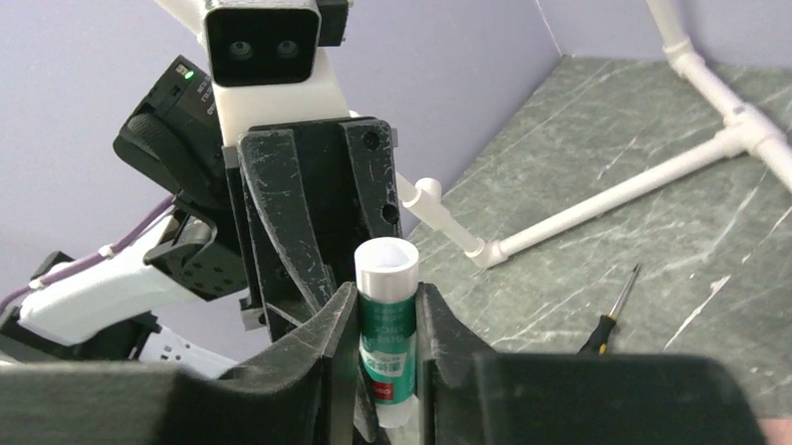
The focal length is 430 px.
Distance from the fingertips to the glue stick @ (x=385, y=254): 0.020 metres.
